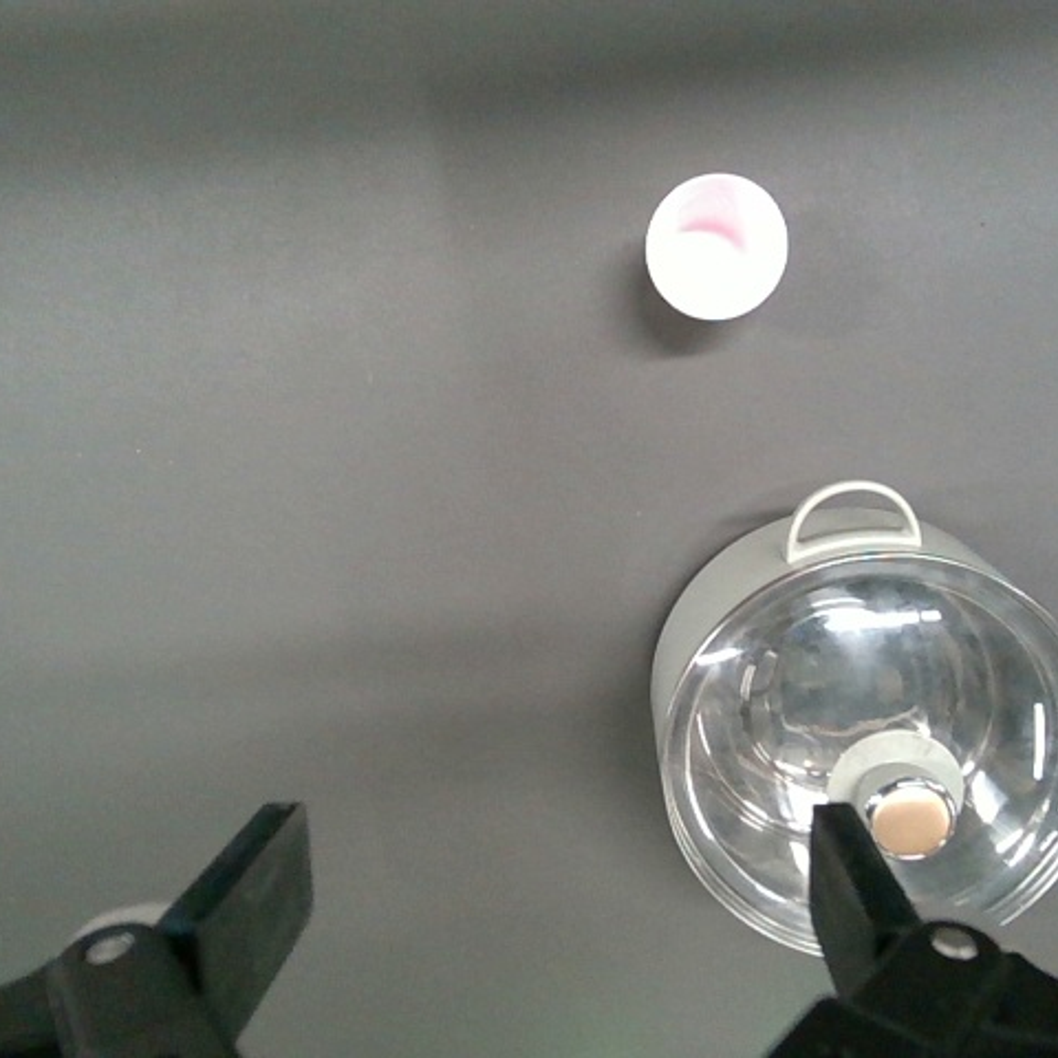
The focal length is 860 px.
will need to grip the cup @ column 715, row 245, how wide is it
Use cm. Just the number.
7.9
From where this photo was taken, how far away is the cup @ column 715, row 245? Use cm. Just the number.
53.8
